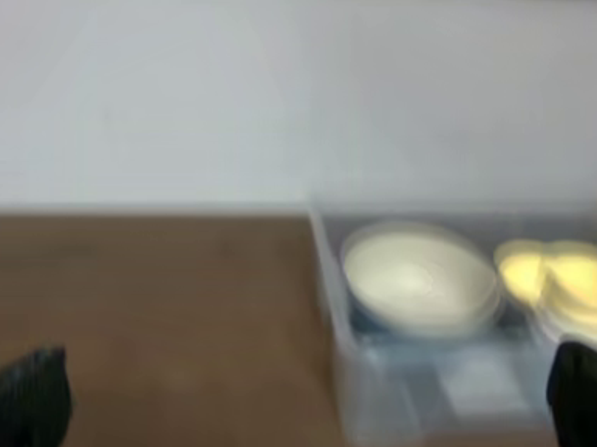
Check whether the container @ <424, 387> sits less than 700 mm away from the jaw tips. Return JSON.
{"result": true}
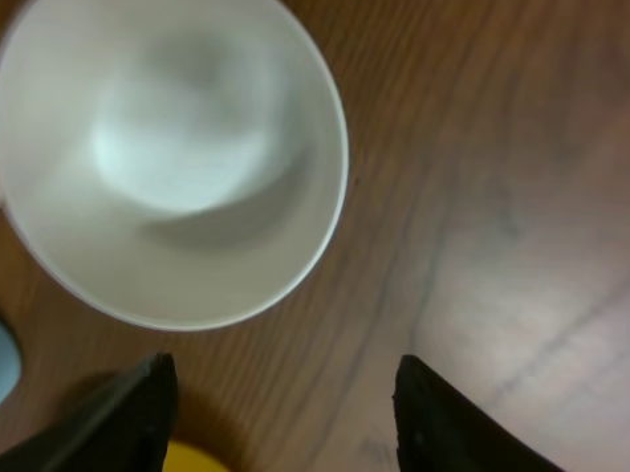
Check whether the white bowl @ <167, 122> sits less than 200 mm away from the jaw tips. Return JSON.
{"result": true}
